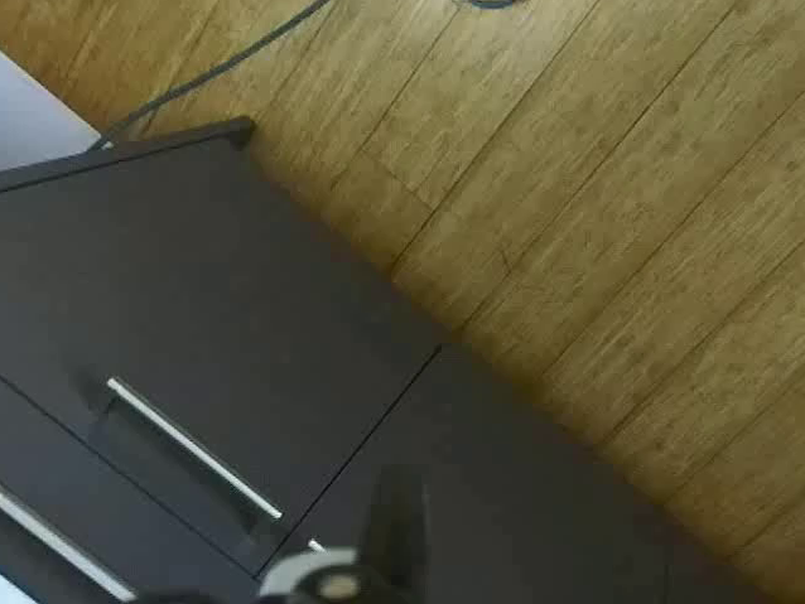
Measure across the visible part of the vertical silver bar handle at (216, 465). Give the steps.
Real span ≈ 18.3 cm
Edges: (108, 379), (281, 516)
Span in pixels = √((281 − 108)² + (516 − 379)²) = 221 px
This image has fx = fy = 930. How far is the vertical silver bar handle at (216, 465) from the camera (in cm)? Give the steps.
Depth = focal length × real span ÷ span in pixels = 930 × 18.3 ÷ 221 = 77.0 cm
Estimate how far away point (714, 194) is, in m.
1.236
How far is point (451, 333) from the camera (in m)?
1.398
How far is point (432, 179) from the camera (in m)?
1.312
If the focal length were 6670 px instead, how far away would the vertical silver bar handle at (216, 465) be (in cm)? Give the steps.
Depth = focal length × real span ÷ span in pixels = 6670 × 18.3 ÷ 221 = 552.3 cm
